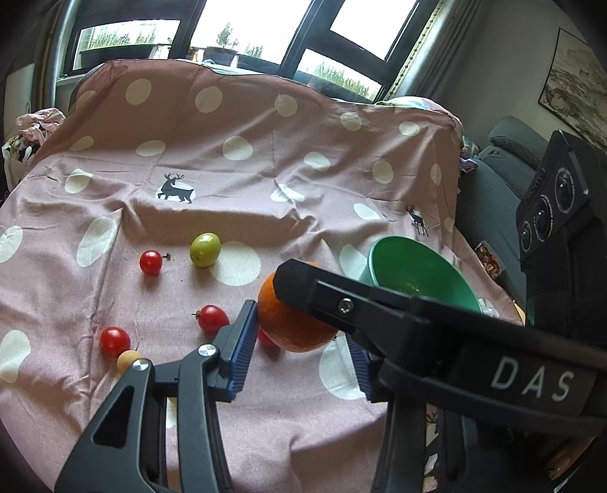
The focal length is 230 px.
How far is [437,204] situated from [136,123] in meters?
0.82

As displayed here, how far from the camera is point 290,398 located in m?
0.18

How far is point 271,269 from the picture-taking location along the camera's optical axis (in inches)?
11.42

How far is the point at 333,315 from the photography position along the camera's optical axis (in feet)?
0.24

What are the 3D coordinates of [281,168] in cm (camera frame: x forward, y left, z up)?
(47.2, 4.8, 16.9)

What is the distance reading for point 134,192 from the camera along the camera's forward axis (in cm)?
25.5

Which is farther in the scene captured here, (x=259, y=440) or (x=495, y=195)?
(x=495, y=195)

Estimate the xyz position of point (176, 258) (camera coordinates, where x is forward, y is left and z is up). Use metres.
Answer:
(0.245, 0.150, -0.013)

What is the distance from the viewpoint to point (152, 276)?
215 mm

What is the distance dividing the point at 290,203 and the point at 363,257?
14.8 centimetres

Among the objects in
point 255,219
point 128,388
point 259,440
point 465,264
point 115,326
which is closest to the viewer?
point 128,388

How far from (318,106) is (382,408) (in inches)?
26.06

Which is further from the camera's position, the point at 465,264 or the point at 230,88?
the point at 465,264

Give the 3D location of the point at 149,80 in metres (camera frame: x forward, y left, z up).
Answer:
(0.341, 0.360, 0.389)

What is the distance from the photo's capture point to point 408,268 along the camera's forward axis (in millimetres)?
338

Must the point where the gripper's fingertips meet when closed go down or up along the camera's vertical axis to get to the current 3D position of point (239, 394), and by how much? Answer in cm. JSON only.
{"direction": "down", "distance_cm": 9.2}

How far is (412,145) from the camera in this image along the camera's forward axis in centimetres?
58.7

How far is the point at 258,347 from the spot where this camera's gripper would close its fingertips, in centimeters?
10.8

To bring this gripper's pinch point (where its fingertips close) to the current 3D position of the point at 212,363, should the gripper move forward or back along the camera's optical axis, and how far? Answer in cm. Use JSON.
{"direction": "back", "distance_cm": 5.8}

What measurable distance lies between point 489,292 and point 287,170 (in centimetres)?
66.1

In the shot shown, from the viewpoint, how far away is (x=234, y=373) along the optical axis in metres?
0.07

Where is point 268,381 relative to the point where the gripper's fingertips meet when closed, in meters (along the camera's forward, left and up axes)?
(0.054, 0.033, -0.086)

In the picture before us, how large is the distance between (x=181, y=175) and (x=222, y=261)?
0.668ft

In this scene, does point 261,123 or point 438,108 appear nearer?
point 261,123

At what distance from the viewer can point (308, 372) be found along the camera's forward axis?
199 millimetres

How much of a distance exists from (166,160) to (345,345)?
429 millimetres

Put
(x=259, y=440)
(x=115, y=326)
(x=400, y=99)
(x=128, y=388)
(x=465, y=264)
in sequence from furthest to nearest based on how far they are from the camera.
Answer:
(x=400, y=99) > (x=465, y=264) > (x=115, y=326) > (x=259, y=440) > (x=128, y=388)
